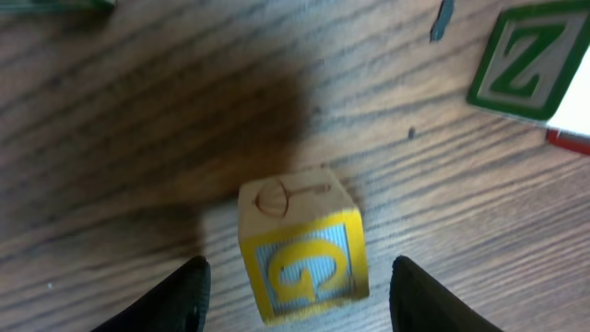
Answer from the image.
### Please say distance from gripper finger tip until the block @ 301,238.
Around 3.0 centimeters, I'd say.

